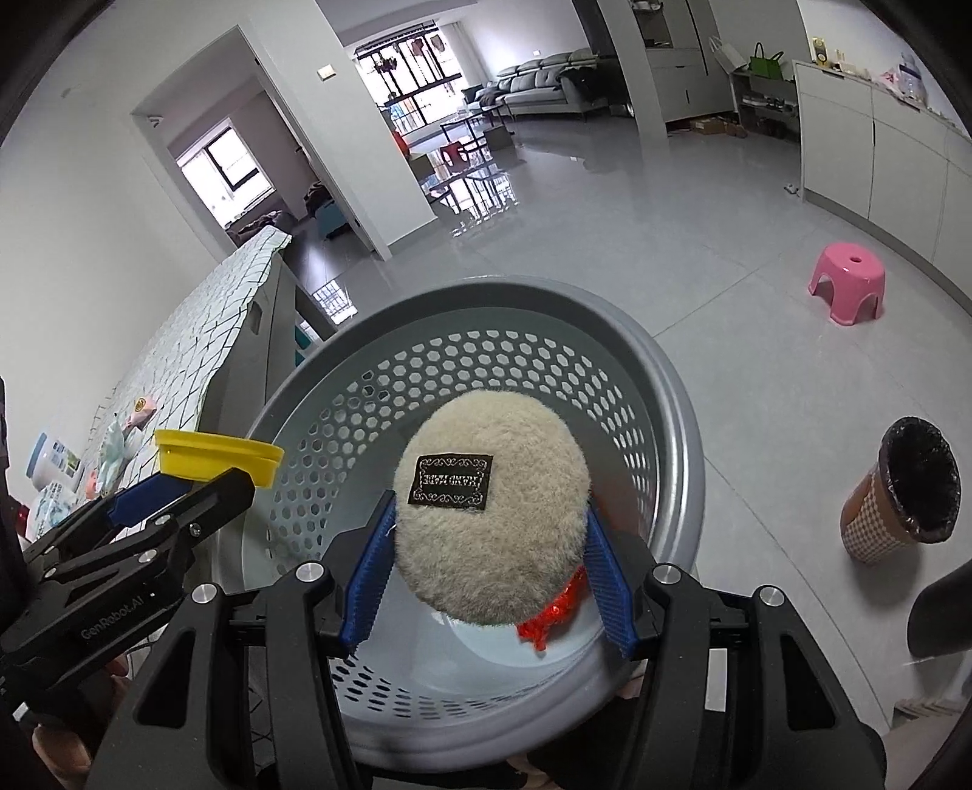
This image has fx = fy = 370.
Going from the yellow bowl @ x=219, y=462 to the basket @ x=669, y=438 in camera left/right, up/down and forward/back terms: 182 mm to the right, 13 mm up and 13 mm back.
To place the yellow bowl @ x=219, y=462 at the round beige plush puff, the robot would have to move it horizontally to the right in the image.
